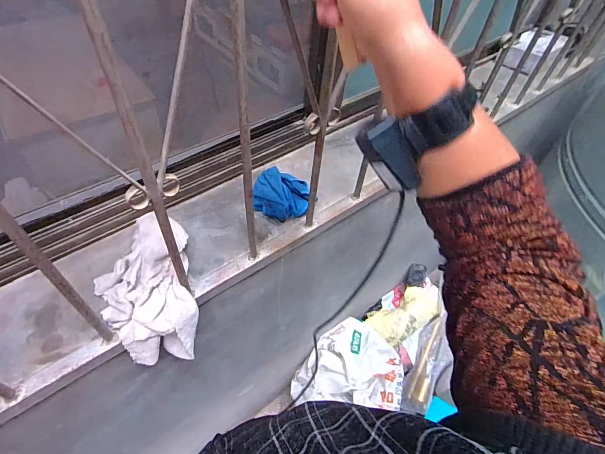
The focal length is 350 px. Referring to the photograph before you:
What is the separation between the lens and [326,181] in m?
0.71

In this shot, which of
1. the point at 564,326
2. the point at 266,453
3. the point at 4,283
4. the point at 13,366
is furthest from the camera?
the point at 4,283

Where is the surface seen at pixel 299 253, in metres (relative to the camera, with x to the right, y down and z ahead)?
(-0.007, 0.053, 0.692)

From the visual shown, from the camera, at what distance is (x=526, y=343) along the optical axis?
9.55 inches

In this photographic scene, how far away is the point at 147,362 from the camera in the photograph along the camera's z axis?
0.54m

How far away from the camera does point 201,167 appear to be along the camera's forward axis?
2.315ft

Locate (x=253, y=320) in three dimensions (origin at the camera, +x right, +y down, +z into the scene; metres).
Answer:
(-0.108, 0.201, 0.749)

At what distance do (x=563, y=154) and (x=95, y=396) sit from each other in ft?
4.49

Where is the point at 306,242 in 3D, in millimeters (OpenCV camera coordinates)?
(4, 29, 663)

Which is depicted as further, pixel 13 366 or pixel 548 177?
pixel 548 177

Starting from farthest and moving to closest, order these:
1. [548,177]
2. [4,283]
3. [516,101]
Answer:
[548,177]
[516,101]
[4,283]

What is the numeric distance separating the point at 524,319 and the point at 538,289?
0.03 m

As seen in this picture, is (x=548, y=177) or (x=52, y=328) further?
(x=548, y=177)

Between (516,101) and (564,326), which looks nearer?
(564,326)

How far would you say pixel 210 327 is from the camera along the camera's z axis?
635mm

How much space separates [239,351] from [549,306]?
682mm

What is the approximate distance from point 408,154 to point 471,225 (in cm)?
8.5

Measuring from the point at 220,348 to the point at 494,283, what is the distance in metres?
0.59

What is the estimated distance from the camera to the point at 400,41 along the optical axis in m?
0.28

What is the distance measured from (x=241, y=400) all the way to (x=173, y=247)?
0.86 meters

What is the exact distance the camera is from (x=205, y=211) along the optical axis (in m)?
0.67

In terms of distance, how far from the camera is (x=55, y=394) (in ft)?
1.56

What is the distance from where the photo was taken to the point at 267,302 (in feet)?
2.43
